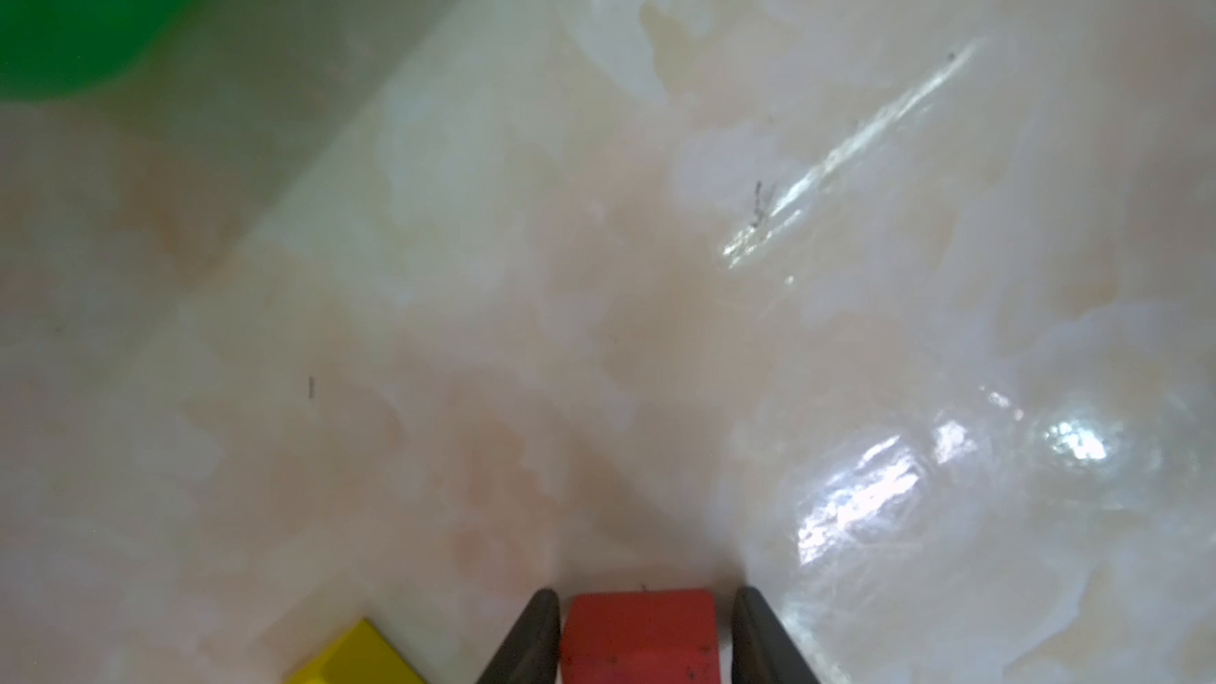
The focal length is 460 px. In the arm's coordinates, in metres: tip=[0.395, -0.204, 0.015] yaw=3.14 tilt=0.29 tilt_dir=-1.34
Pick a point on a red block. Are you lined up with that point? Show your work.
Red block: pixel (641, 675)
Where the gripper would land: (648, 609)
Offset right in the picture ~ 0.000 m
Offset up in the picture ~ -0.003 m
Picture right, in the arm's axes = (cos(yaw), sin(yaw)) = (cos(3.14), sin(3.14)) = (-1.000, 0.002)
Picture up, in the arm's axes = (-sin(yaw), cos(yaw)) = (-0.002, -1.000)
Move = offset right * picture right + offset up * picture up = 0.000 * (-1.000, 0.002) + (-0.003) * (-0.002, -1.000) = (0.000, 0.003) m
New position = tip + move = (0.395, -0.204) + (0.000, 0.003) = (0.395, -0.201) m
Distance to move = sqrt(0.000**2 + 0.003**2) = 0.003 m
Lined up (within 0.02 m)? 0.003 < 0.02, so yes
